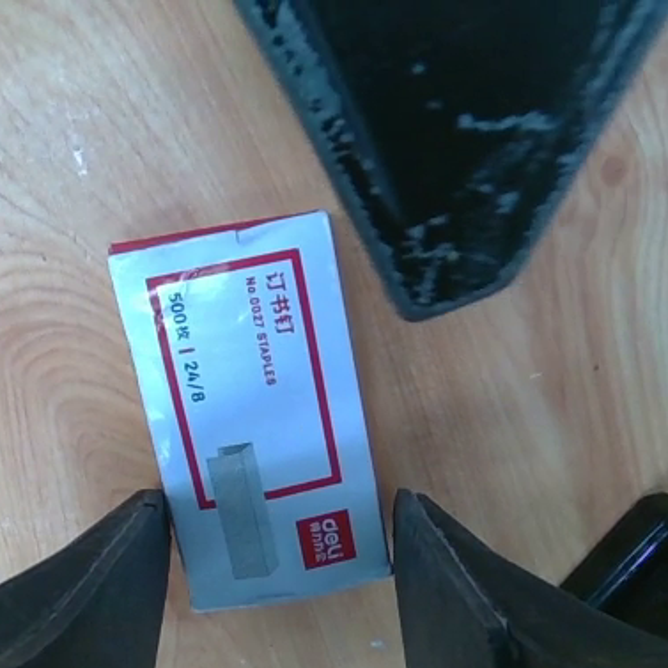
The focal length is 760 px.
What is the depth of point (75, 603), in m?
0.091
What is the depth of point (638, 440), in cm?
15.5
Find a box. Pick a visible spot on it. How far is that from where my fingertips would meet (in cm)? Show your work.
Where the fingertips would meet: at (250, 513), depth ≈ 14.9 cm
Box: at (229, 291), depth ≈ 13.3 cm
Ahead = object depth - fingertip depth = 13.3 - 14.9 = -1.6 cm
Right of the fingertips ≈ -0.3 cm
Down from the fingertips ≈ -4.1 cm
Total distance = √(ahead² + right² + down²) = √((-1.6)² + (-0.3)² + (-4.1)²) = 4.4 cm
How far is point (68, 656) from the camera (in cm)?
8.3
